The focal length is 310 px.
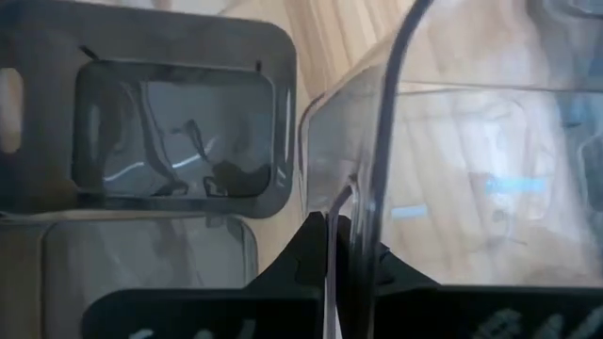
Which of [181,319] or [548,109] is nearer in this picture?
[181,319]

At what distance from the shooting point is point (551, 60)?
342 millimetres

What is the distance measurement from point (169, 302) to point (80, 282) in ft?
1.00

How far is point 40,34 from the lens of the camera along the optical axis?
0.880 ft

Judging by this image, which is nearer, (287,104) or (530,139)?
(287,104)

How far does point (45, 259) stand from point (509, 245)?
46.1 centimetres

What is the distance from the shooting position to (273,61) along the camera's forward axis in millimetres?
299

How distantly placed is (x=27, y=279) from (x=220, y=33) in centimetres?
27.7

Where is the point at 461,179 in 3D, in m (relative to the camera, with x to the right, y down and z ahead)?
(0.174, 0.009, 0.327)

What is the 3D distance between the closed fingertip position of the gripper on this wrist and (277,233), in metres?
0.20

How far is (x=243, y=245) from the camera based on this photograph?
0.29m

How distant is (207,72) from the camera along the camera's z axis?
289 millimetres

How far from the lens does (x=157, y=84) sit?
0.28 meters

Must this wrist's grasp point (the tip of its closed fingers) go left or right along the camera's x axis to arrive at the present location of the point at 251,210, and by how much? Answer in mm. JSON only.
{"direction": "left", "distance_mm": 57}

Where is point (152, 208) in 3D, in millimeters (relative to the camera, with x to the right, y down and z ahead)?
(-135, 35, 279)

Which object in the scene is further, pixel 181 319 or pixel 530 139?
pixel 530 139

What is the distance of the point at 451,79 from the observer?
330 mm

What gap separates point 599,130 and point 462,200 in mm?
184

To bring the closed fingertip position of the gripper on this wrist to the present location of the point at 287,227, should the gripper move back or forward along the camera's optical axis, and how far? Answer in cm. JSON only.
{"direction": "forward", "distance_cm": 19.1}

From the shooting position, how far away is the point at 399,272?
64 millimetres

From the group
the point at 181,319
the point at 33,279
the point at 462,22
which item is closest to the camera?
the point at 181,319

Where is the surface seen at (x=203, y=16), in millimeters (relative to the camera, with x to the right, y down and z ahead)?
(-92, -148, 290)

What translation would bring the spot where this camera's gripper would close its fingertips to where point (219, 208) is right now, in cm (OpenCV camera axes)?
(-8.7, 1.7, 18.0)

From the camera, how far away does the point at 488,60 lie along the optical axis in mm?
336

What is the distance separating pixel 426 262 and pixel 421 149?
11.9 centimetres

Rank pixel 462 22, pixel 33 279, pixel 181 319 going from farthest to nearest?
1. pixel 462 22
2. pixel 33 279
3. pixel 181 319
